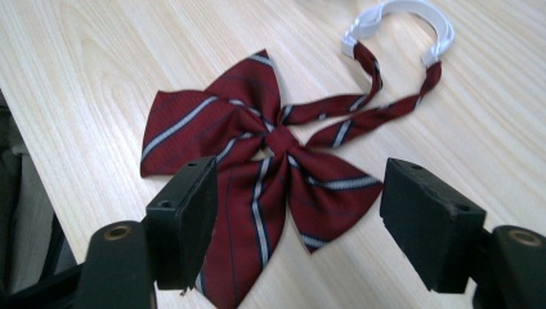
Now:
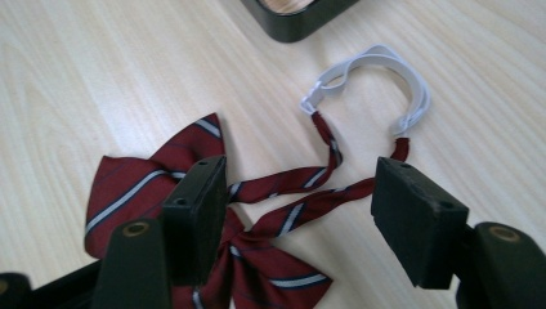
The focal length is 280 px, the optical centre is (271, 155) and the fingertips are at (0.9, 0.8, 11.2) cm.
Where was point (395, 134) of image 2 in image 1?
[424, 66]
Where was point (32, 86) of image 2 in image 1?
[88, 37]
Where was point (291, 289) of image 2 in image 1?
[347, 190]
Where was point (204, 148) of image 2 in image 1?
[257, 78]
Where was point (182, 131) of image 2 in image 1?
[234, 67]
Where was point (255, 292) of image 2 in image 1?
[312, 198]
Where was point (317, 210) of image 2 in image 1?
[364, 126]
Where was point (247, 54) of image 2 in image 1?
[289, 7]
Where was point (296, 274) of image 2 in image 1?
[352, 176]
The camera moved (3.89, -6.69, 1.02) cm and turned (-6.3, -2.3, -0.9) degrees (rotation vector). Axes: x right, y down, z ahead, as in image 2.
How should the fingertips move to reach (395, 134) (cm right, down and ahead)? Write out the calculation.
Match in image 1: (424, 66)
Lens distortion: small
Corrected for the turn = (424, 66) rotated by (6.3, 2.3, 0.9) degrees = (448, 31)
Shift in y = 31 - 134 = -103 px
Pixels from centre = 31 - 155 = -124 px
Depth = (focal length × move down - pixels from centre × move ahead) / shift = (280 × (-6.69) - (-124) × 1.02) / (-103) = (-1873.2 - (-126.48)) / (-103) = -1746.72 / (-103) = 17.0 cm
Right of the camera = (x - centre x) × depth / focal length = (395 - 271) × 17.0 / 280 = 7.5 cm
Down from the camera = (y - centre y) × depth / focal length = (134 - 155) × 17.0 / 280 = -1.3 cm
From the fingertips = (right, down, depth) - fingertips = (7.5, -1.3, 17.0) - (0.9, 0.8, 11.2) = (6.6, -2.1, 5.8) cm
If I closed now, would that point be between the fingertips? no
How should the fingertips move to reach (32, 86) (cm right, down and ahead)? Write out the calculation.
Match in image 1: (88, 37)
Lens distortion: small
Corrected for the turn = (88, 37) rotated by (6.3, 2.3, 0.9) degrees = (96, 0)
Shift in y = 0 - 86 = -86 px
Pixels from centre = 0 - 155 = -155 px
Depth = (focal length × move down - pixels from centre × move ahead) / shift = (280 × (-6.69) - (-155) × 1.02) / (-86) = (-1873.2 - (-158.1)) / (-86) = -1715.1 / (-86) = 19.9 cm
Right of the camera ≈ -17.2 cm
Down from the camera ≈ -4.9 cm
From the fingertips = (right, down, depth) - fingertips = (-17.2, -4.9, 19.9) - (0.9, 0.8, 11.2) = (-18.1, -5.7, 8.7) cm
If I closed now, would that point be between the fingertips? no
